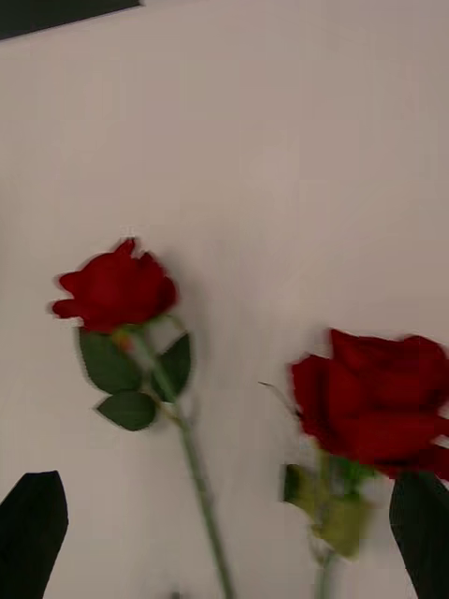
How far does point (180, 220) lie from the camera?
0.302 m

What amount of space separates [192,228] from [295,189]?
8.8 cm

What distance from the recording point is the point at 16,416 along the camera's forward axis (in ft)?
1.360

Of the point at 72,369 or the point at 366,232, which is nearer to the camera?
the point at 366,232

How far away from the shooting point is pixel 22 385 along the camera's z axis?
0.410m

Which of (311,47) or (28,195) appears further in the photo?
(28,195)

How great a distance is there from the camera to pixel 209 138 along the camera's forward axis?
0.949 feet

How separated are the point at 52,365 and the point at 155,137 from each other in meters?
0.250

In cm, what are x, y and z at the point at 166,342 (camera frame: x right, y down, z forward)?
(-4.5, 3.4, 30.6)

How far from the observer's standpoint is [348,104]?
235mm

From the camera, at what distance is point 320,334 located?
0.241 metres

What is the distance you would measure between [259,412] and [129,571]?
0.661ft

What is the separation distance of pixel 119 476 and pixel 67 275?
189mm

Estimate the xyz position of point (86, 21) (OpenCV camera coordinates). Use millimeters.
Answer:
(-136, -284, 370)

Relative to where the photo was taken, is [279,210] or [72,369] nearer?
[279,210]

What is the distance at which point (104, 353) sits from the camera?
29.9 centimetres

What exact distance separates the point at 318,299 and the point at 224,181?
0.382 ft

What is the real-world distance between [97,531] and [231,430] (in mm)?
186

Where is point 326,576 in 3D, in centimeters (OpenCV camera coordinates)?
(6.9, 17.7, 23.3)

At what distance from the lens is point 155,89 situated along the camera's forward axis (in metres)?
0.320

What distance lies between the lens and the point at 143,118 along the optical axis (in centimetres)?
32.6
